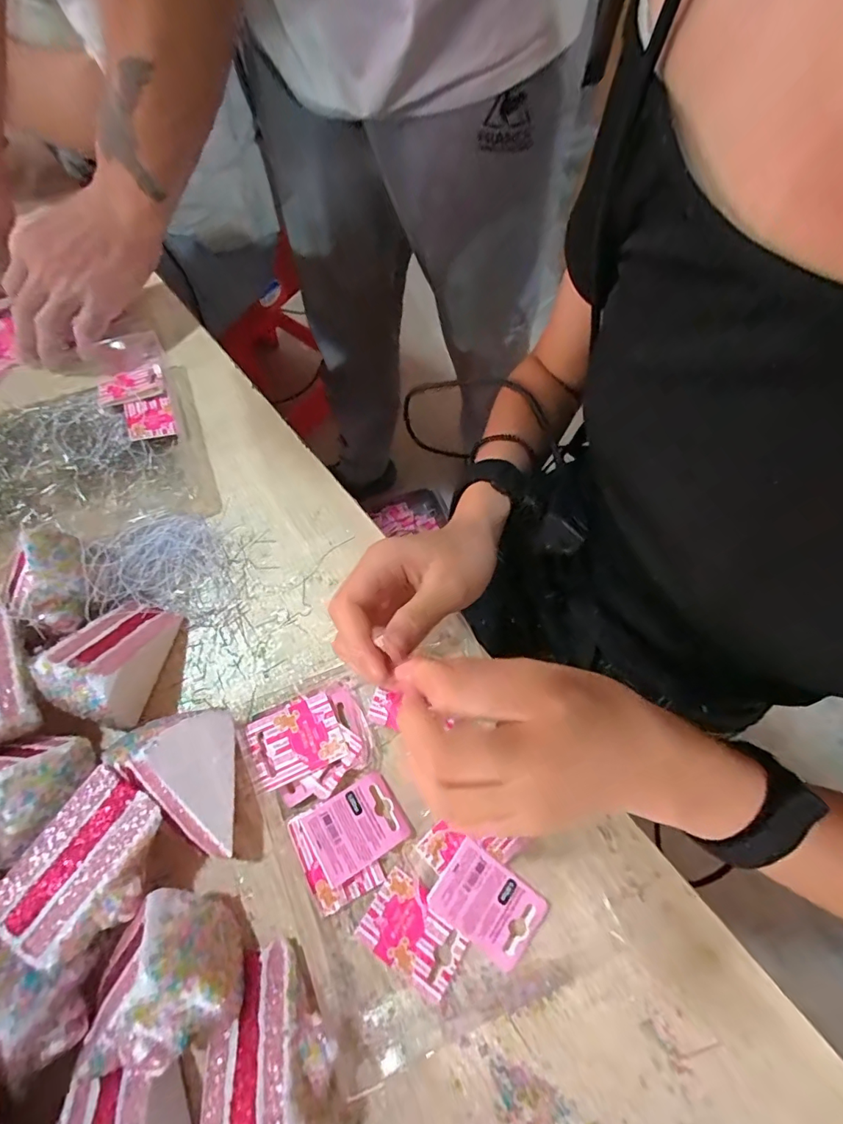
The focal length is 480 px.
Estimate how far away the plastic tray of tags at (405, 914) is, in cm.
30.6
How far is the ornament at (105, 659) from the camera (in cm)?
32.6
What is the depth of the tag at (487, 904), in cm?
28.8
